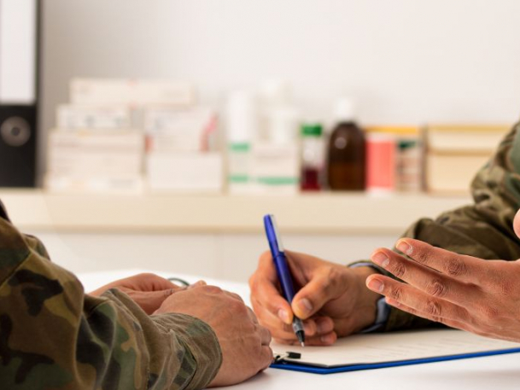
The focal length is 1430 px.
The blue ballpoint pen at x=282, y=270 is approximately 1 cm in width.
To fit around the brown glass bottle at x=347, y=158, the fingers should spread 5 cm.
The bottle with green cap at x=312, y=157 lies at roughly 216 cm from the camera.
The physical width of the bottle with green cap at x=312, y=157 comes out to 3 cm.
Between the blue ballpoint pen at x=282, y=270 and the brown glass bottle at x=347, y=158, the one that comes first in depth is the blue ballpoint pen.
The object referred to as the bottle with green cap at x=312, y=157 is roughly 10 cm long.
